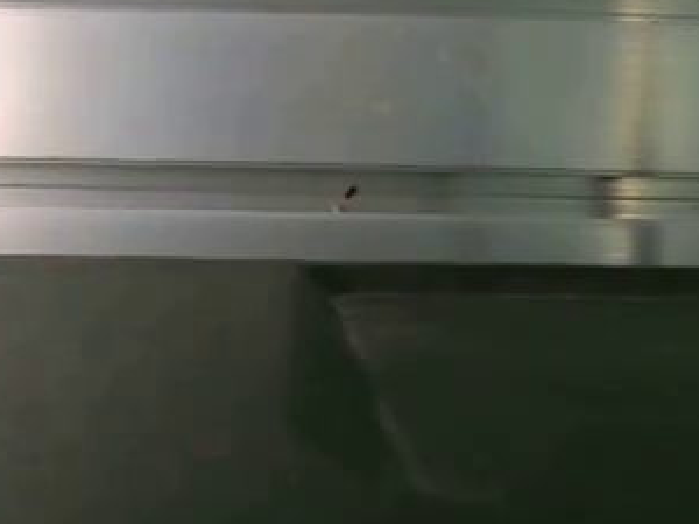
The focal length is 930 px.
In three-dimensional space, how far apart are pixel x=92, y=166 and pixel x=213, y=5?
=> 46 mm.
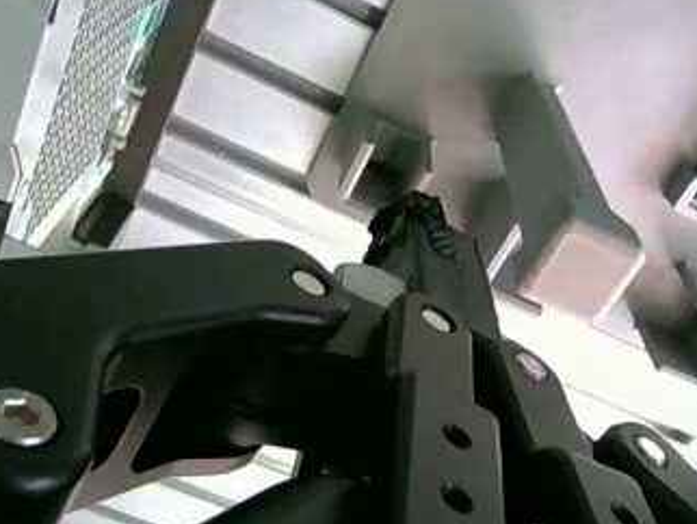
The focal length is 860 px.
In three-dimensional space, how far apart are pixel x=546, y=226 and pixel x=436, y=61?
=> 133 mm.
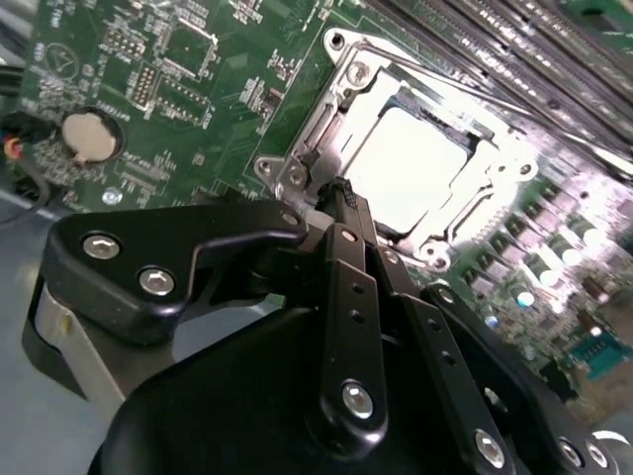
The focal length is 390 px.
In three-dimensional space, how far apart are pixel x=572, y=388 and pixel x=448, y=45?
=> 187 mm.
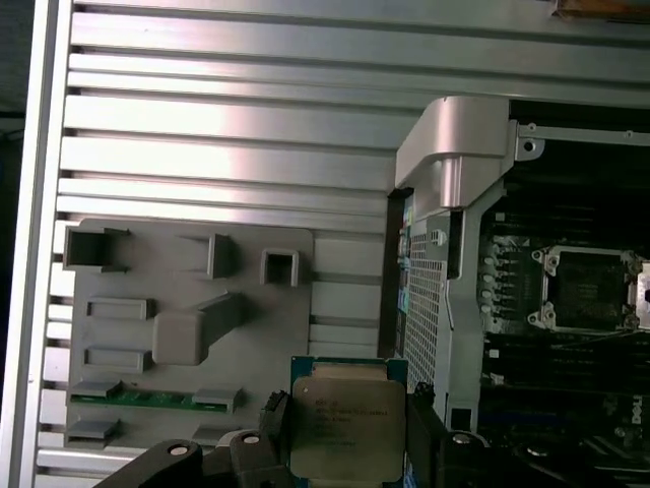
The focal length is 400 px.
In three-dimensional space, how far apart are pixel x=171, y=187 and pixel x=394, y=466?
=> 314 mm.
